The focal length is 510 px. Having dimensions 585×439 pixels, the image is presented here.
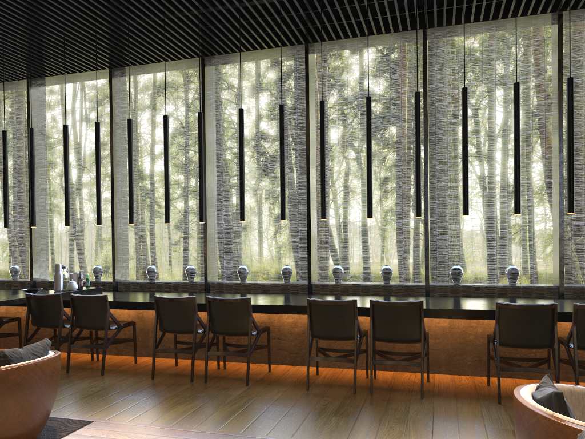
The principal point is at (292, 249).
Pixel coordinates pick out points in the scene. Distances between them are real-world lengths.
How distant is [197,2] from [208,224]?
2.84 metres

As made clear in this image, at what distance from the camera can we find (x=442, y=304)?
5059 mm

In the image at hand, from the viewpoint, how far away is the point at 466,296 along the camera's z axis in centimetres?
617

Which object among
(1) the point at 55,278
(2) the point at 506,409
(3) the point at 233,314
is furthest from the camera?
(1) the point at 55,278

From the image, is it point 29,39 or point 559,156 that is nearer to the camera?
point 559,156

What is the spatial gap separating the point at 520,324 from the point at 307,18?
13.5 feet

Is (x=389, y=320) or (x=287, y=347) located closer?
(x=389, y=320)

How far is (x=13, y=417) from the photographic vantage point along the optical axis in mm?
3126

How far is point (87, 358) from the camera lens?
6.00 metres

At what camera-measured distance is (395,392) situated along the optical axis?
447 centimetres

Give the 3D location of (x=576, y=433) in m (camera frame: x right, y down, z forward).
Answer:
(1.13, 0.73, 2.02)

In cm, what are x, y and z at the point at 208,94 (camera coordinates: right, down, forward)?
(-118, -218, 710)

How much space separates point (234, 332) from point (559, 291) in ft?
12.4

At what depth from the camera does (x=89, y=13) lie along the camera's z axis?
5.66 meters

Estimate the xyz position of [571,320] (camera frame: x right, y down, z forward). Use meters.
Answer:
(2.43, 0.62, 4.42)

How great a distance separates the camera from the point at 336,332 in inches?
181

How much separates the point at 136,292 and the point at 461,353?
4.18 meters

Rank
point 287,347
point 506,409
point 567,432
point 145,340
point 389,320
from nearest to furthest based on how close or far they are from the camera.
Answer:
point 567,432 → point 506,409 → point 389,320 → point 287,347 → point 145,340

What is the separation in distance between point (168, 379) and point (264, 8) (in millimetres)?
4159

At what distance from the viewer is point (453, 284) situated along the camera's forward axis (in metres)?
6.22

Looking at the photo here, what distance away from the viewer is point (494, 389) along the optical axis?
4.52 m

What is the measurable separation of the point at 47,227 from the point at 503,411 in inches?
285

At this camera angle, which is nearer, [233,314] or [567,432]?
[567,432]
